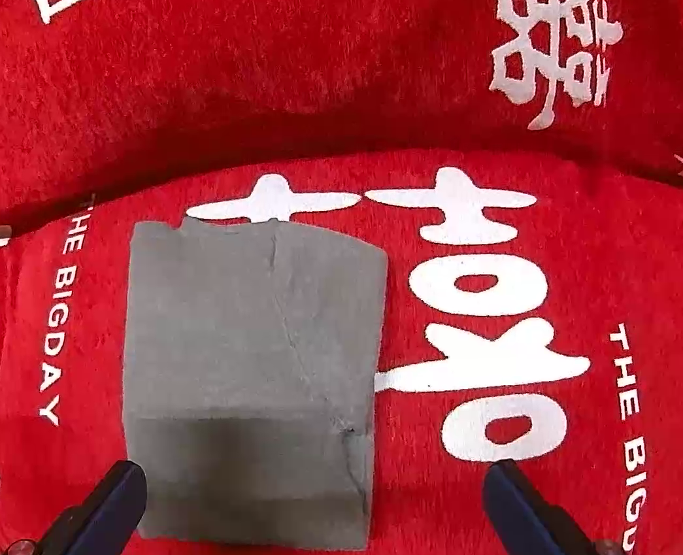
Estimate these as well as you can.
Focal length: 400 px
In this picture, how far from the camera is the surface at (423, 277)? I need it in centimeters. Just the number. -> 37.7
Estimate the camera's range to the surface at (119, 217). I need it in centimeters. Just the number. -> 44.1
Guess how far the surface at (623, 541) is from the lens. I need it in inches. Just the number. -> 10.6
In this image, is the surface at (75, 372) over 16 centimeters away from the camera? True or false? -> True.
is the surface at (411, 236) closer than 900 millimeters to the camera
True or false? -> True.
